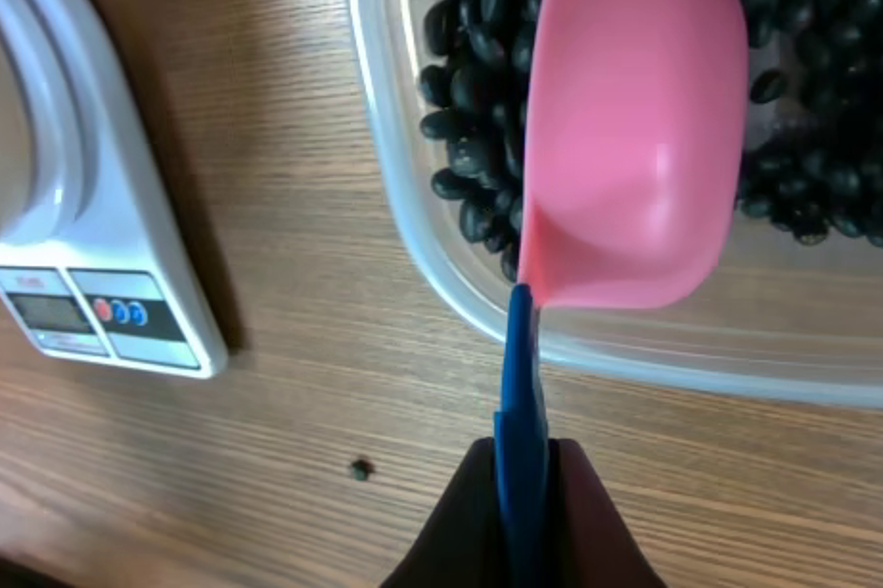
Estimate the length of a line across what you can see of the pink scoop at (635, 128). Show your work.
Actual span ≈ 4.1 cm
Endpoints: (527, 121), (741, 136)
Span in the image = √((741 - 527)² + (136 - 121)²) = 215 px
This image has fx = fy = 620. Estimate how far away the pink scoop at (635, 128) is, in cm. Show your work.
Depth = focal length × actual span / span in the image = 620 × 4.1 / 215 = 11.8 cm
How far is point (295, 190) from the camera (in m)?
0.25
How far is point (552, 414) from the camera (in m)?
0.24
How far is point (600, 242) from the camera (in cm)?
11.5
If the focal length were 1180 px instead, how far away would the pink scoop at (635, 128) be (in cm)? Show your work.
Depth = focal length × actual span / span in the image = 1180 × 4.1 / 215 = 22.5 cm
